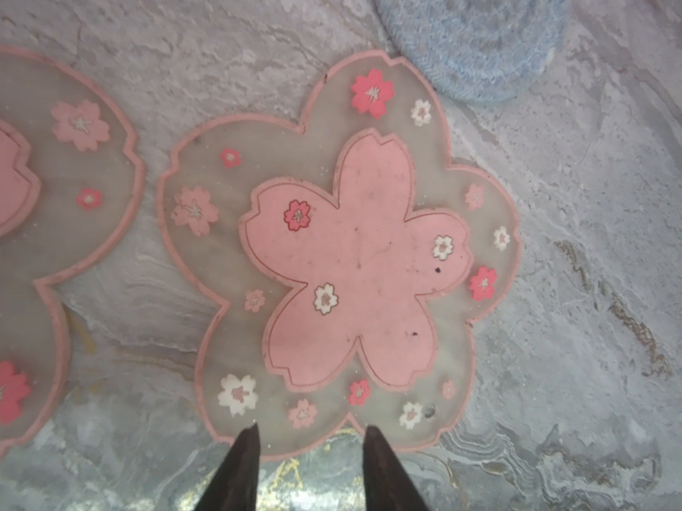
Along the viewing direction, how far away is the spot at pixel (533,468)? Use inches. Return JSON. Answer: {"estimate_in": 6.8}
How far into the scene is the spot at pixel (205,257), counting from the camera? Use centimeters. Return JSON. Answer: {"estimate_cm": 10.9}
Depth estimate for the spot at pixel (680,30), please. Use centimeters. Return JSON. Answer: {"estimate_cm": 20.4}
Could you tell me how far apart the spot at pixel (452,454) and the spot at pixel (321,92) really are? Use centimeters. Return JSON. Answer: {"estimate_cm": 15.9}
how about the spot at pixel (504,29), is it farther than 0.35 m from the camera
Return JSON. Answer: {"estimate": false}
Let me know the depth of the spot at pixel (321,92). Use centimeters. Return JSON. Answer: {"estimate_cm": 12.4}
